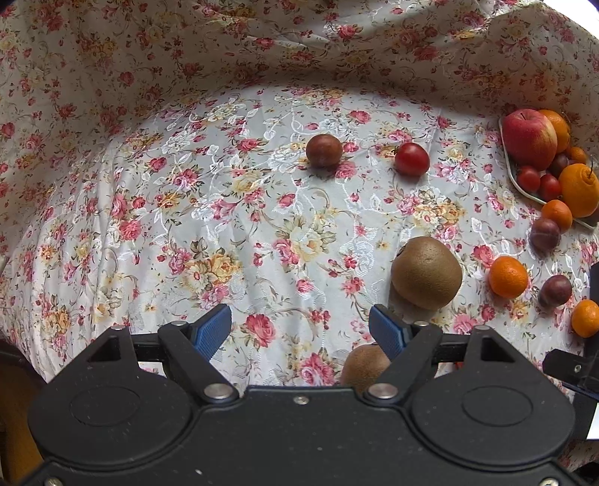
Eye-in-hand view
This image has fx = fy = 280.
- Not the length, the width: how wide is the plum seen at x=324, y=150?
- 3.5 cm.
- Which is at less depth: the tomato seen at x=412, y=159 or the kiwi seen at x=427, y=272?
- The kiwi.
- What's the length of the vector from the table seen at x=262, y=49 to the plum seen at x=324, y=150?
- 18.3 cm.
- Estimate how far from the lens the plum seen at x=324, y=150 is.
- 24.3 cm.
